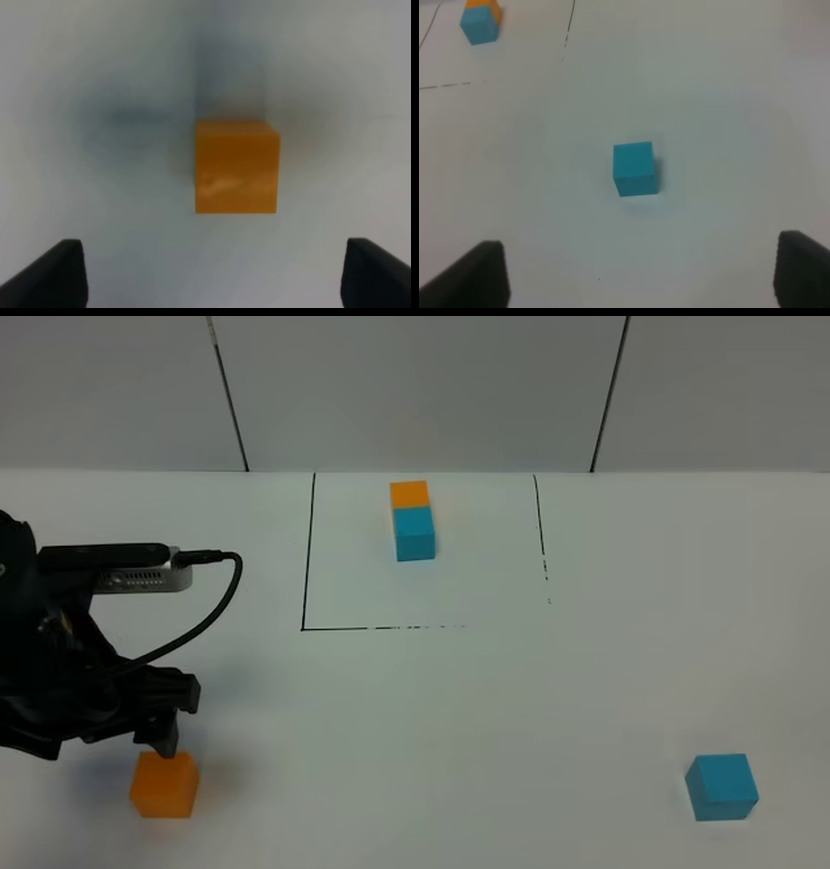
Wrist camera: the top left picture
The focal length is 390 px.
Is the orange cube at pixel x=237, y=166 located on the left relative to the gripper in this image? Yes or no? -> no
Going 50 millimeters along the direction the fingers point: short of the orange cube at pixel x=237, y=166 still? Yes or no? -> yes
